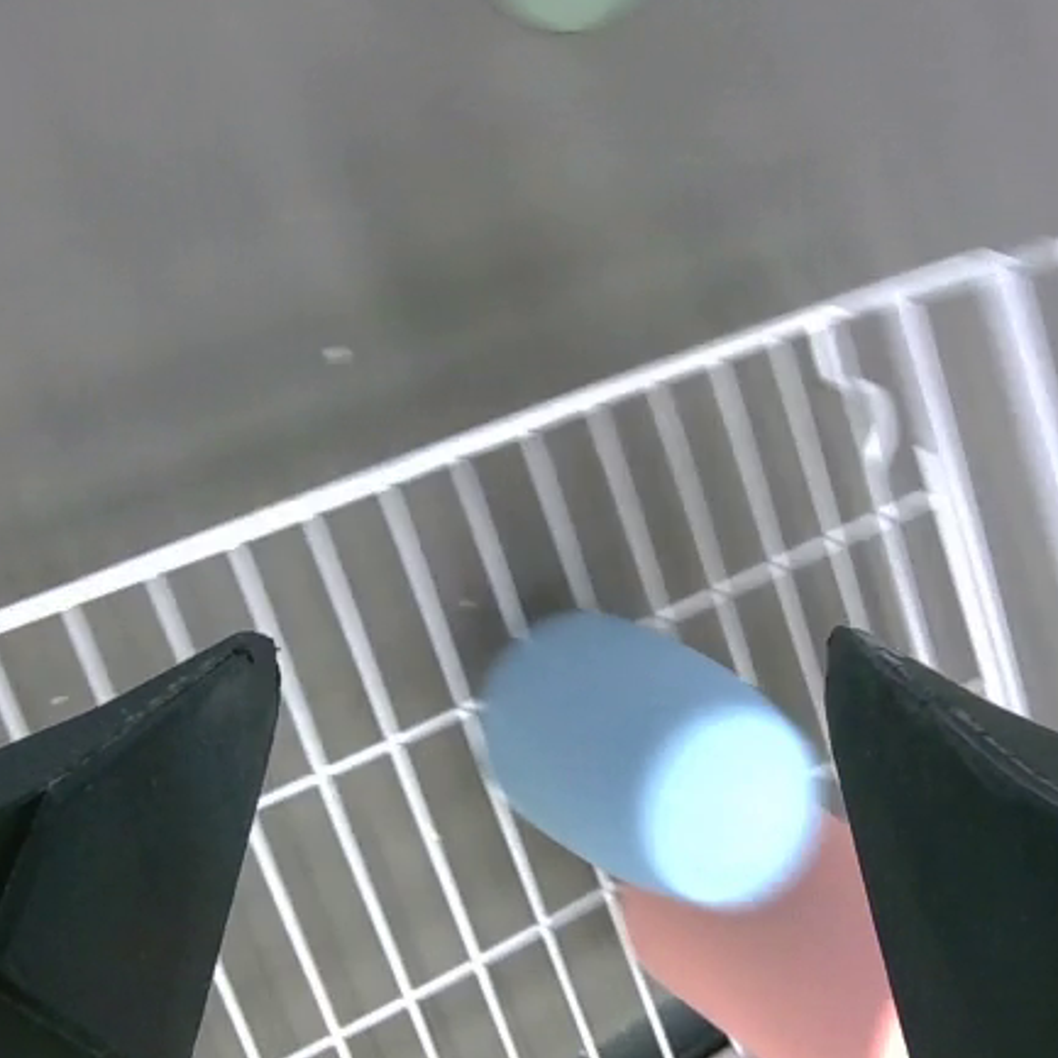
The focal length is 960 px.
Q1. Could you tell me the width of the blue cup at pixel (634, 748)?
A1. 6.2 centimetres

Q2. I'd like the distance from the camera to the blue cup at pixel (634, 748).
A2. 24.4 centimetres

